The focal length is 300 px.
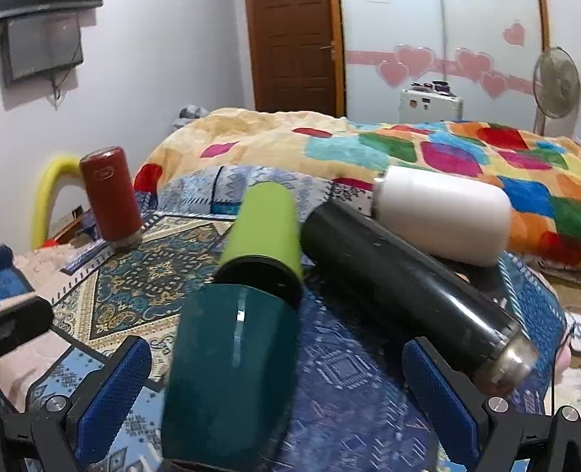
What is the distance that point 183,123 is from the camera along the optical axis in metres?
1.711

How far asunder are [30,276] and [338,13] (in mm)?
2127

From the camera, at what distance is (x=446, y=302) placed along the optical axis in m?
0.150

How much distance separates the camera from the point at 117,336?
0.209 m

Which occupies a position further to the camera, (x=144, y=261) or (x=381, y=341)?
(x=144, y=261)

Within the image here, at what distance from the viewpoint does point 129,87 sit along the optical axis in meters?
1.350

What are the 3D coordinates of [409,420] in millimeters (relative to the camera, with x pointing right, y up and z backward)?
(72, -107, -144)

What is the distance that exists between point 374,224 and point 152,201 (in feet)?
2.105

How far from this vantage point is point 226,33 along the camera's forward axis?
2180 millimetres

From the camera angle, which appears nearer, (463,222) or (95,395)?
(95,395)

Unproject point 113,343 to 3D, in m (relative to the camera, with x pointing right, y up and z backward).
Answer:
(-0.142, -0.085, -0.201)

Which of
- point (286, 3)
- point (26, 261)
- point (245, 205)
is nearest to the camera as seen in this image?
point (245, 205)

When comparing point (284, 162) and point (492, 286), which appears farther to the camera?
point (284, 162)

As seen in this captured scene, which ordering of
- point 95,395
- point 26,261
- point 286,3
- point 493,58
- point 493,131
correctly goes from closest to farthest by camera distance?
point 95,395, point 26,261, point 493,131, point 493,58, point 286,3

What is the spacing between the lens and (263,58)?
2468mm

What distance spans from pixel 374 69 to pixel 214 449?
7.097 feet

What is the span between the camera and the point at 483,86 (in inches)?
60.11

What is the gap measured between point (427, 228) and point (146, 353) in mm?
240

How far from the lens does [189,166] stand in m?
0.670

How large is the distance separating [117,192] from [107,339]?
171mm

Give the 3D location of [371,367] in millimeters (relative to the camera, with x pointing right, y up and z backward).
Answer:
(55, -86, -181)

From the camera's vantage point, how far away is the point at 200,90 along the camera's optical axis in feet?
6.598

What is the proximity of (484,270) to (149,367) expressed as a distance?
294mm
